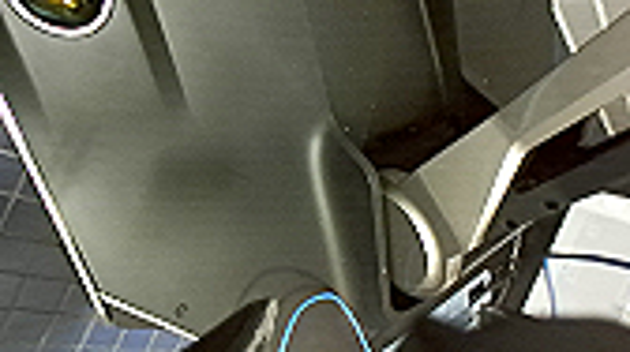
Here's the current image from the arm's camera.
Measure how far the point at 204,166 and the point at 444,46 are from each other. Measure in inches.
12.3

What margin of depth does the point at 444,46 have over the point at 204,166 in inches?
5.5

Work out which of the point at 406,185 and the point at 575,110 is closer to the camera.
point at 575,110

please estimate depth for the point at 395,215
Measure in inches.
11.5

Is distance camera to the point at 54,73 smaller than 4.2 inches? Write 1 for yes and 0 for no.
0

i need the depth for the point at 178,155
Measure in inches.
9.5

